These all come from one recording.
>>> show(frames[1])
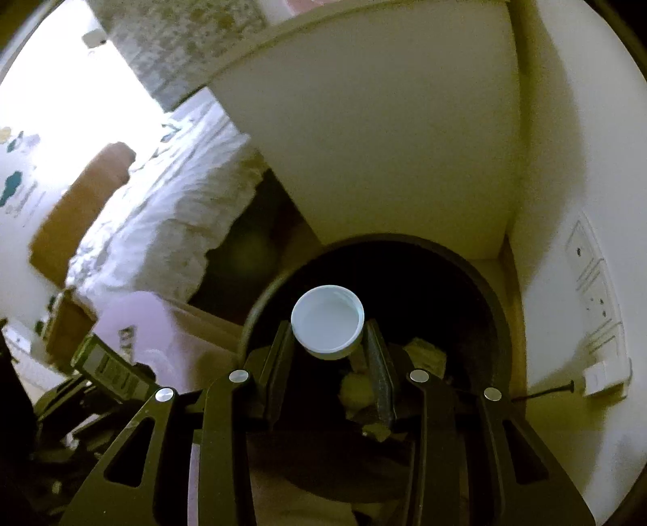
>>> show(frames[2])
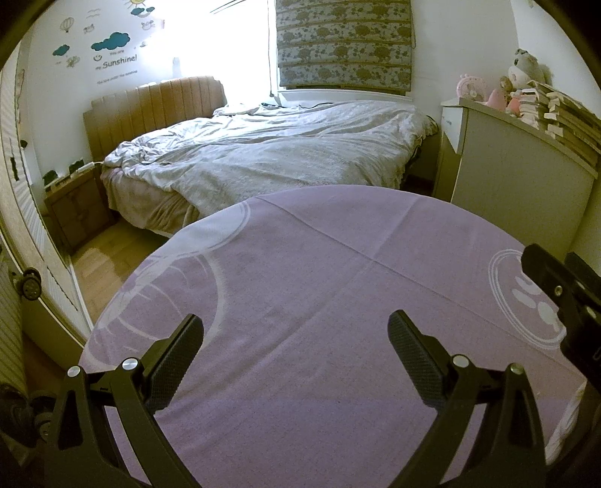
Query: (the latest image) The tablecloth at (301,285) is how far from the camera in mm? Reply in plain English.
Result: About 209 mm.
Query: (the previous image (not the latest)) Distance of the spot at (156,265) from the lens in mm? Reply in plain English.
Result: About 550 mm.
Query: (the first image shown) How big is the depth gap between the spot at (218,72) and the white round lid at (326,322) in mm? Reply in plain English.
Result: The spot at (218,72) sits 222 mm further back.
